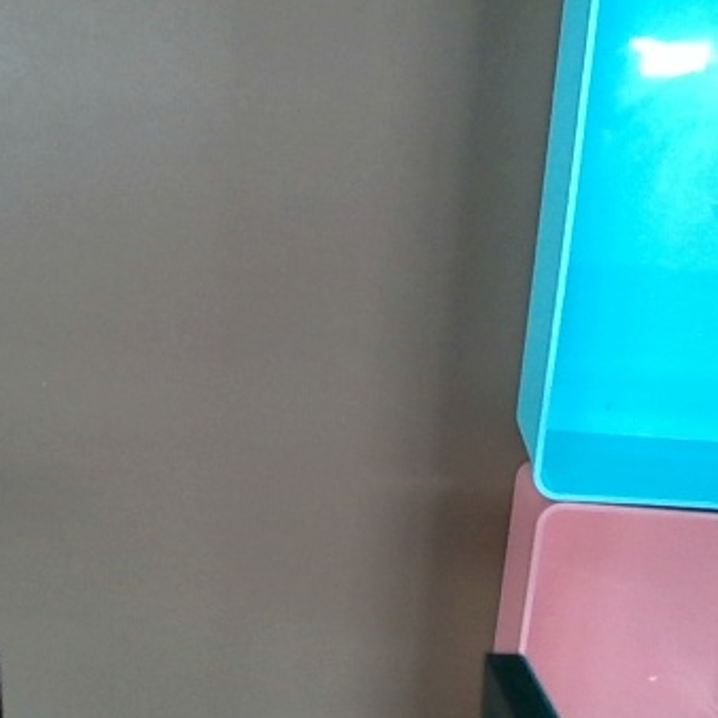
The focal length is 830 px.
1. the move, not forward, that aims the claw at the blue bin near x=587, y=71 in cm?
15.3 cm to the right / 17.8 cm up.
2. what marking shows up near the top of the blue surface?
a bright white glare spot
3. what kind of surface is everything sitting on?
a plain grey-brown flat surface
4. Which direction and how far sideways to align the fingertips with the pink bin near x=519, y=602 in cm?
14.5 cm to the right.
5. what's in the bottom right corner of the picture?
an empty pink bin
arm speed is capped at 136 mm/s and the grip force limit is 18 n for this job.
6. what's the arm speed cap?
136 mm/s
